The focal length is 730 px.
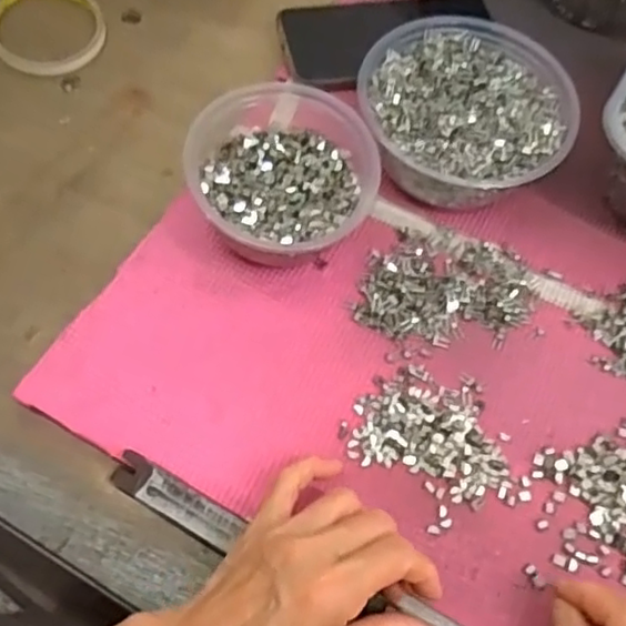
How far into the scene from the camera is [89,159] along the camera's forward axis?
19.73 inches

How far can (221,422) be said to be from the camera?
0.410 metres

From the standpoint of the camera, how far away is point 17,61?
20.88 inches

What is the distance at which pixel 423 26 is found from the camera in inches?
19.33

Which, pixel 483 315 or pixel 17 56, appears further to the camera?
pixel 17 56

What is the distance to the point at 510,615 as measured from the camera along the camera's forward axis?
37.2cm

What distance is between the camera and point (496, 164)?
1.459 ft

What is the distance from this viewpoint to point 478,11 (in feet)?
1.892

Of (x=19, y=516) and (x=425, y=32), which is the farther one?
(x=425, y=32)

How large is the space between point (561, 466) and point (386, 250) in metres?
0.170

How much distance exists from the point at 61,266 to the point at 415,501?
10.41 inches

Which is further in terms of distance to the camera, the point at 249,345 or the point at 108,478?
the point at 249,345

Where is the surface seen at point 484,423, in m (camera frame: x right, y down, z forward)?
(0.100, 0.064, 0.420)

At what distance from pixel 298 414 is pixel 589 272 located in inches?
8.44

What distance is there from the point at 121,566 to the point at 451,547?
17.7 centimetres

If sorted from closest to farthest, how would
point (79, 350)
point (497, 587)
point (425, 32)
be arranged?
point (497, 587)
point (79, 350)
point (425, 32)

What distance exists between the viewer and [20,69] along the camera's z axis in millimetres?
529

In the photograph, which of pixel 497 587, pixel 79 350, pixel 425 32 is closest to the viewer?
pixel 497 587

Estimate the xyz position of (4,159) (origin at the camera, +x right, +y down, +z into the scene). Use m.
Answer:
(-0.206, -0.102, 0.492)

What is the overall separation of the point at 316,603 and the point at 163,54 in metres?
0.418

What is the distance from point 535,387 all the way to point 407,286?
0.098 m

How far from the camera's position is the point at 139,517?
0.392m

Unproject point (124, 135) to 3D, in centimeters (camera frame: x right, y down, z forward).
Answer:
(-13.1, -12.2, 51.2)
